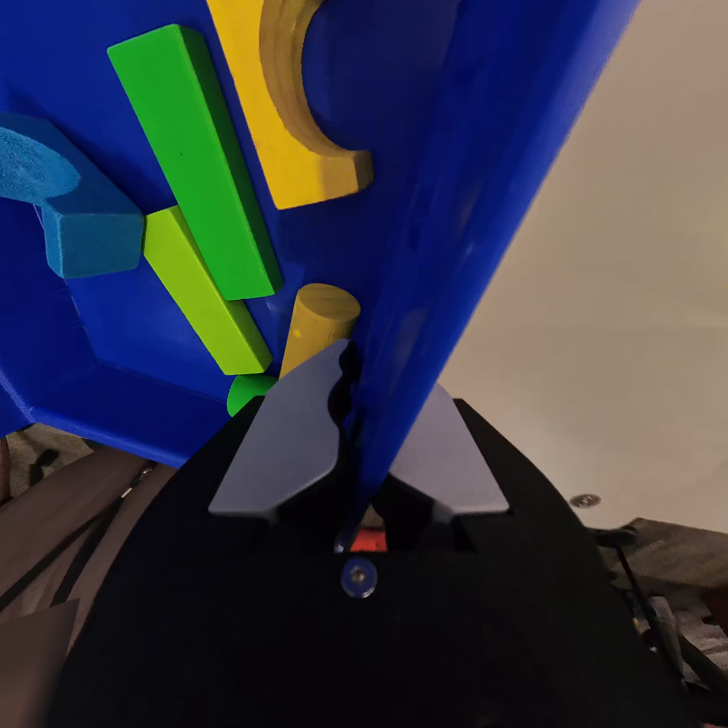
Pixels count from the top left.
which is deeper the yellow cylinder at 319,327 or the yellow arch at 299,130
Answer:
For the yellow cylinder at 319,327 versus the yellow arch at 299,130, the deeper object is the yellow cylinder.
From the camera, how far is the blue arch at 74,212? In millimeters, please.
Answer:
The camera is separated from the blue arch at 74,212 by 111 millimeters.
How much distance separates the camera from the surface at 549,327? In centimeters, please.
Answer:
Looking through the camera, the surface at 549,327 is about 24.9 centimeters away.
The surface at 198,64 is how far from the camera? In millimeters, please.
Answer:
The distance from the camera to the surface at 198,64 is 97 millimeters.
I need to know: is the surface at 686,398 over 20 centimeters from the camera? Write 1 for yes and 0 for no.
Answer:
1
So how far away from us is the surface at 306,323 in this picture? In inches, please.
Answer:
From the viewpoint of this photo, the surface at 306,323 is 5.3 inches away.
